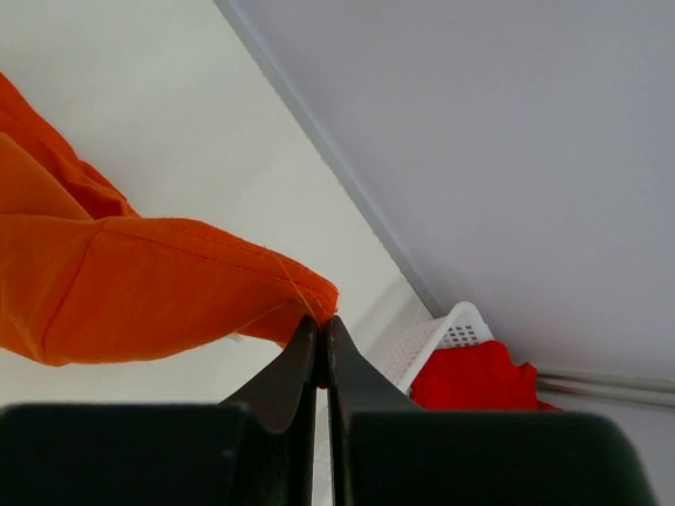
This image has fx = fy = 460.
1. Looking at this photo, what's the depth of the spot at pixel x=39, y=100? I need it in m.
The spot at pixel x=39, y=100 sits about 0.400 metres away.
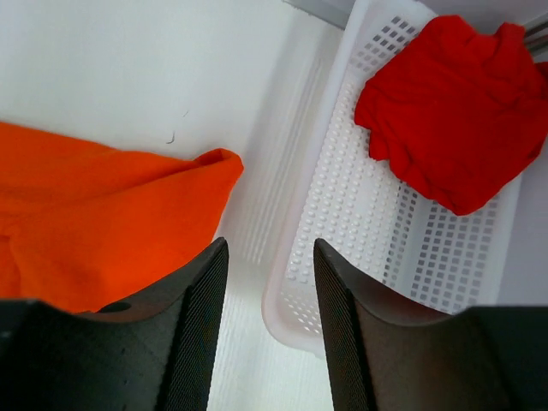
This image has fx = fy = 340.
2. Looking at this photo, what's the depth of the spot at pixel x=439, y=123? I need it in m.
The spot at pixel x=439, y=123 sits about 0.388 metres away.
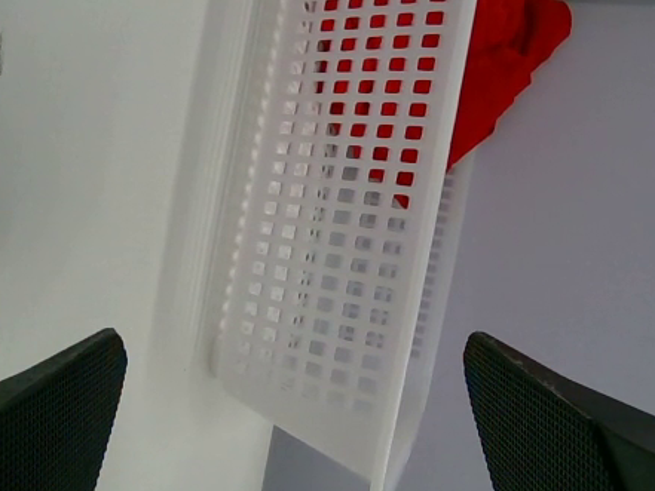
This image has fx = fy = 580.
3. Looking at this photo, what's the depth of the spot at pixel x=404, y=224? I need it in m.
The spot at pixel x=404, y=224 sits about 0.253 metres away.
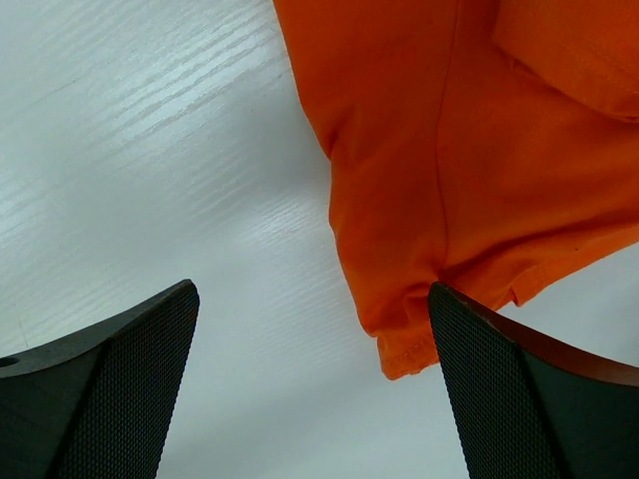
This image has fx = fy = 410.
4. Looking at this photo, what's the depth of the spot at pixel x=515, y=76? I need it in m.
The spot at pixel x=515, y=76 sits about 0.161 metres away.
